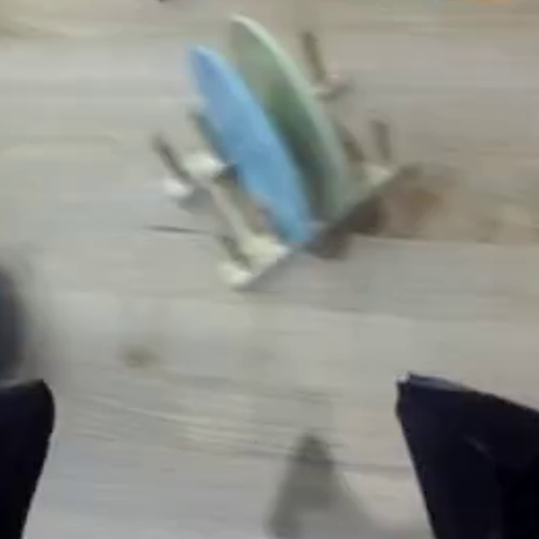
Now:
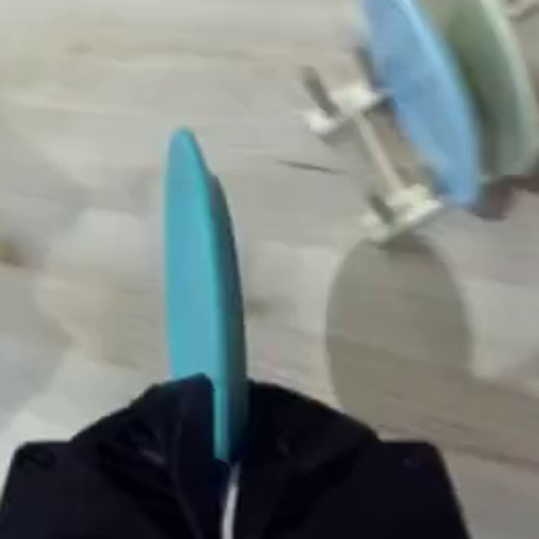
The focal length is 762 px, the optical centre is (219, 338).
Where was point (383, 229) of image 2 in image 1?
[240, 276]
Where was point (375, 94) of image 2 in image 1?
[222, 163]
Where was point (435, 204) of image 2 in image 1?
[283, 251]
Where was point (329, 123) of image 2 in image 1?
[185, 189]
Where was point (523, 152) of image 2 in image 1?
[341, 197]
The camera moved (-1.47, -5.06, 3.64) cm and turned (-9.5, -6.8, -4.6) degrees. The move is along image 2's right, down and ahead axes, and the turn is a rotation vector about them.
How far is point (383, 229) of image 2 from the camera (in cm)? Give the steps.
Same point in image 1: (240, 276)
Lens distortion: small
Without the rotation = (240, 276) rotated by (9.5, 6.8, 4.6) degrees = (344, 150)
Parallax in y = 150 − 229 = -79 px
Pixels from centre = 150 − 338 = -188 px
Depth = (focal length × move down − pixels from centre × move ahead) / parallax = (762 × (-5.06) − (-188) × 3.64) / (-79) = (-3855.72 − (-684.32)) / (-79) = -3171.4 / (-79) = 40.1 cm
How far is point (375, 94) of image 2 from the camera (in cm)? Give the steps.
Same point in image 1: (222, 163)
Lens distortion: small
Without the rotation = (222, 163) rotated by (9.5, 6.8, 4.6) degrees = (336, 26)
Parallax in y = 26 − 94 = -68 px
Pixels from centre = 26 − 338 = -312 px
Depth = (focal length × move down − pixels from centre × move ahead) / parallax = (762 × (-5.06) − (-312) × 3.64) / (-68) = (-3855.72 − (-1135.68)) / (-68) = -2720.04 / (-68) = 40.0 cm
